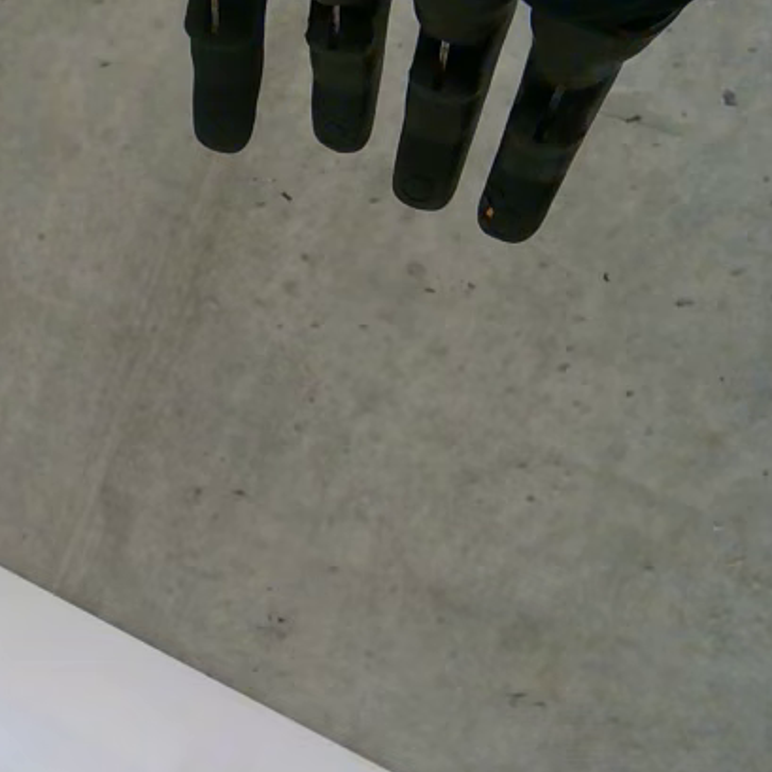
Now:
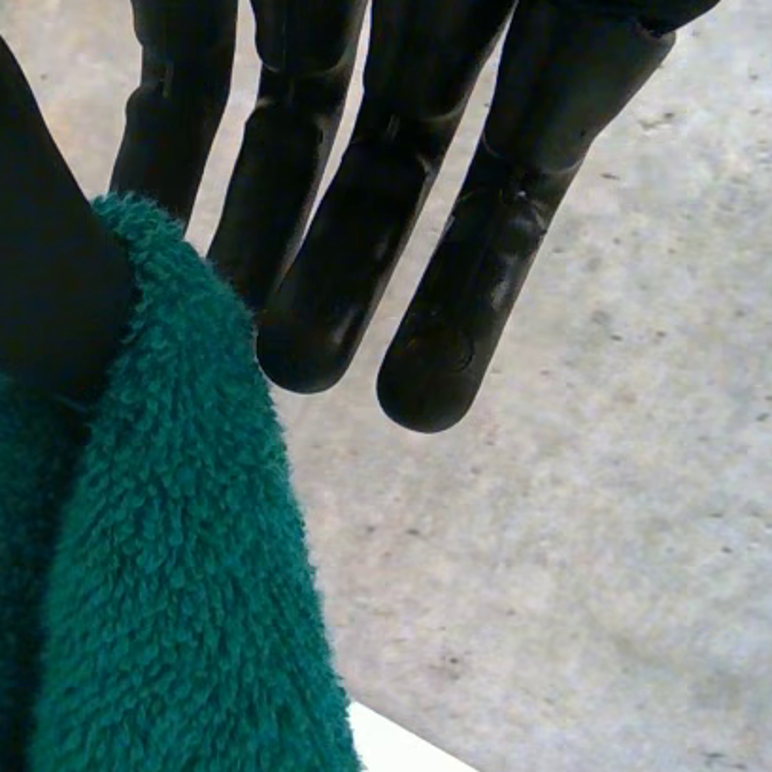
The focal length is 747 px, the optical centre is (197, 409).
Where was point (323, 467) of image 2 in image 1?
[149, 428]
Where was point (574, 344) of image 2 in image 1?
[390, 297]
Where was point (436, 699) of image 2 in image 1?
[265, 658]
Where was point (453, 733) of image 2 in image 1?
[281, 690]
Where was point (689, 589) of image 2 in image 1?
[497, 539]
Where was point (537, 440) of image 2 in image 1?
[355, 395]
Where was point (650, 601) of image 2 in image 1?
[461, 551]
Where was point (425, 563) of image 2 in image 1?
[251, 524]
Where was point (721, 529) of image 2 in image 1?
[526, 479]
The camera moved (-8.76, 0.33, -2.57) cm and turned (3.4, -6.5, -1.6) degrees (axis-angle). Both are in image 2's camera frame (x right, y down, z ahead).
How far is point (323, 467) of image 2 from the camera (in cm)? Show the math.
Match in image 1: (149, 428)
Lens distortion: small
With the camera's turn undone = (149, 428) rotated by (-3.4, 6.5, 1.6) degrees = (233, 472)
Shift in x = 233 - 323 = -90 px
Pixels from centre = 233 - 197 = 36 px
Depth = (focal length · move right - pixels from centre · move ahead) / shift = (747 · (-8.76) - 36 · (-2.57)) / (-90) = (-6543.72 - (-92.52)) / (-90) = -6451.2 / (-90) = 71.7 cm
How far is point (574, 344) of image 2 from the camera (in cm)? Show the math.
Match in image 1: (390, 297)
Lens distortion: small
With the camera's turn undone = (390, 297) rotated by (-3.4, 6.5, 1.6) degrees = (484, 346)
Shift in x = 484 - 574 = -90 px
Pixels from centre = 484 - 197 = 287 px
Depth = (focal length · move right - pixels from centre · move ahead) / shift = (747 · (-8.76) - 287 · (-2.57)) / (-90) = (-6543.72 - (-737.59)) / (-90) = -5806.13 / (-90) = 64.5 cm
